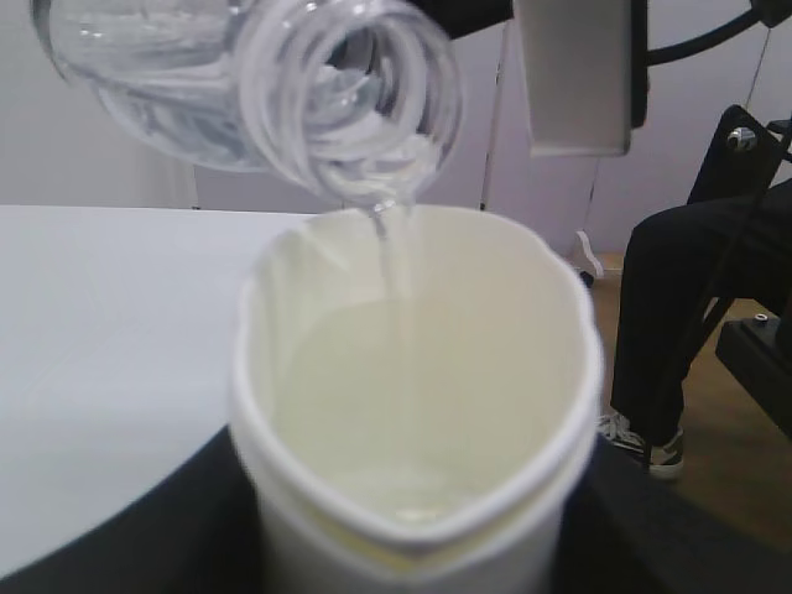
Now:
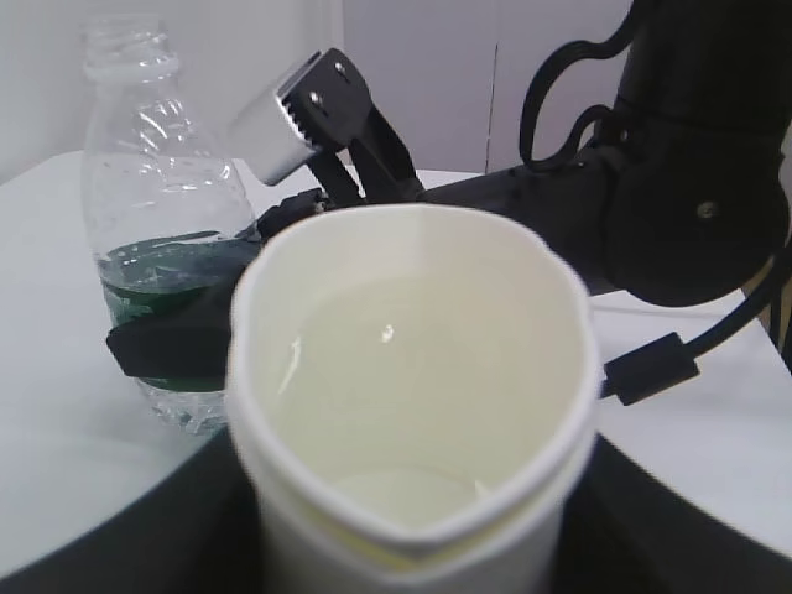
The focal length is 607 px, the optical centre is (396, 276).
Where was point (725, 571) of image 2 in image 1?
on the gripper
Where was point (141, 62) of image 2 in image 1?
out of view
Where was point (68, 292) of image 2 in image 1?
out of view
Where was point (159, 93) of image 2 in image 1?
out of view
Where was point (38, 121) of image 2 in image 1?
out of view
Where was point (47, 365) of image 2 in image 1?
out of view
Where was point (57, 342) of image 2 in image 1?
out of view
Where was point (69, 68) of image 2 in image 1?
out of view
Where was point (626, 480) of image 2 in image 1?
on the gripper
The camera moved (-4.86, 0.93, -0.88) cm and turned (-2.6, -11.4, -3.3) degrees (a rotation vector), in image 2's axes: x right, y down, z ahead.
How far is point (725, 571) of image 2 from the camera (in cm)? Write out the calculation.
In image 1: it moves with the camera, so can't triangulate
Depth by eye: about 6.2 cm
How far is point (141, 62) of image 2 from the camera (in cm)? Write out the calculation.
In image 1: out of view, so can't triangulate
Depth by eye: about 19.8 cm
